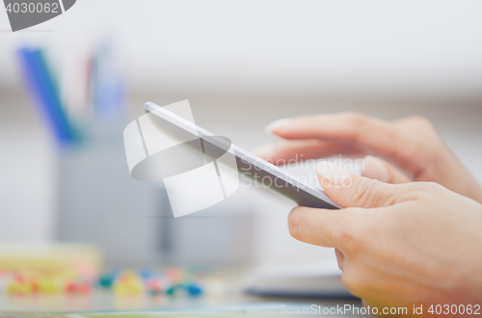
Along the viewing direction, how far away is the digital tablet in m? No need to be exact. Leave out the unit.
0.39

